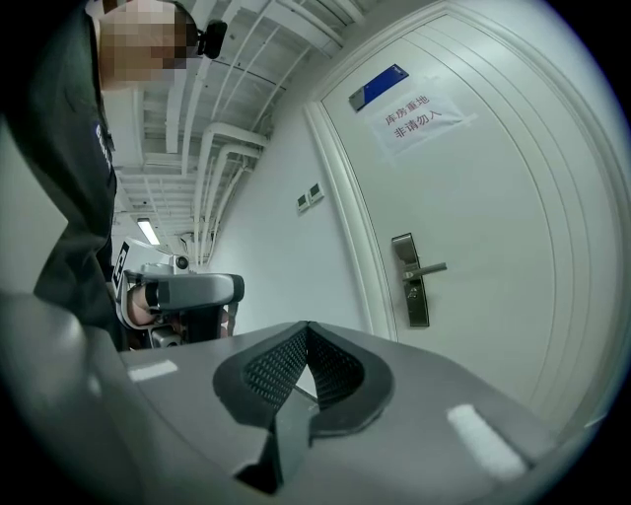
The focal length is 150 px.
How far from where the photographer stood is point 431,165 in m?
0.368

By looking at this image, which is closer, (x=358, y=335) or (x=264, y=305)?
(x=358, y=335)

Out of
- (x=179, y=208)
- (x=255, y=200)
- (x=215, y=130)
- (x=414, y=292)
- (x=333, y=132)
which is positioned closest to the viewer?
(x=414, y=292)

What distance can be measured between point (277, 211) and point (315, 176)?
41.5 cm

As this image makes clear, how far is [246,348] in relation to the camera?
6.4 centimetres

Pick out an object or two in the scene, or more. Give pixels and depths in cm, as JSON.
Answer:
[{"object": "lock plate", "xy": [411, 285], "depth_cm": 45.3}]

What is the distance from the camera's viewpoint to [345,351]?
0.223ft

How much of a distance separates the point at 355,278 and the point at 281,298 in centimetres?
70.2

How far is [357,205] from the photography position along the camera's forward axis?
0.583m

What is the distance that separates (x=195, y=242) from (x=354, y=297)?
3.392 m

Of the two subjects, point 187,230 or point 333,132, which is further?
point 187,230

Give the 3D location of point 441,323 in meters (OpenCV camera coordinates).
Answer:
(0.424, 0.246, 0.384)

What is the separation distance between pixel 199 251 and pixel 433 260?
4.534 m

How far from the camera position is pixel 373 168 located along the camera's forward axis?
519 mm

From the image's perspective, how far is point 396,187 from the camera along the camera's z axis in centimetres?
46.8

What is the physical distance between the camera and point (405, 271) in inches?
18.24

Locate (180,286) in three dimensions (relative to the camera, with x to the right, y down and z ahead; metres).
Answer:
(-0.108, 0.029, 0.094)

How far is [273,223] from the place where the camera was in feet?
3.561
